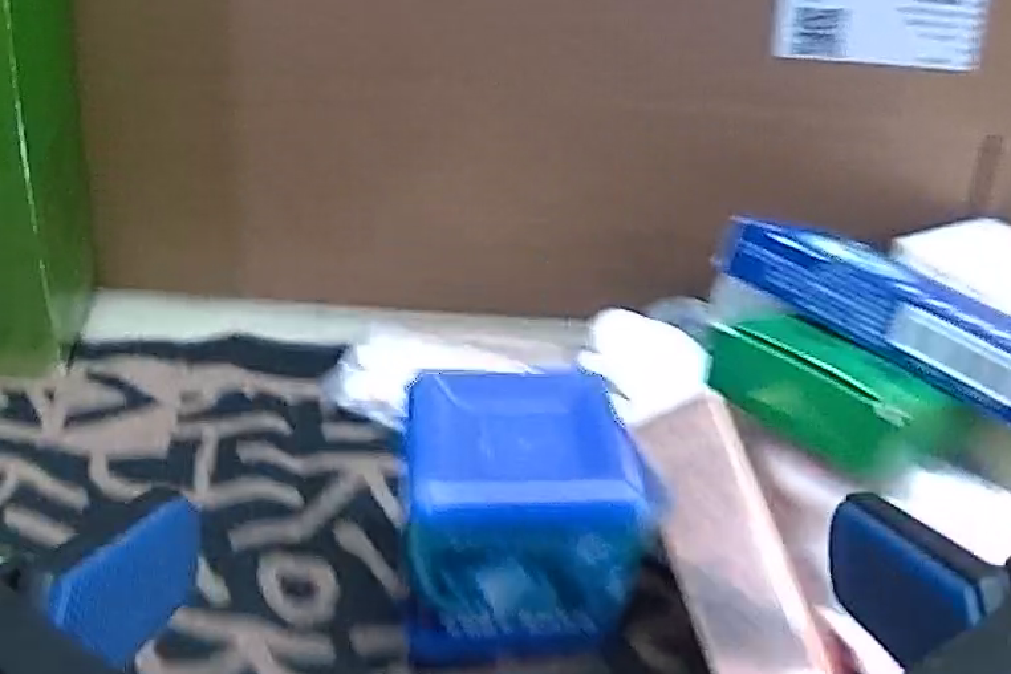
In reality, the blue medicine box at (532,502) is 5.7 centimeters wide.
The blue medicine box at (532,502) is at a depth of 21.7 centimeters.
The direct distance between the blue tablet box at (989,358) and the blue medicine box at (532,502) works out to 12.4 centimeters.
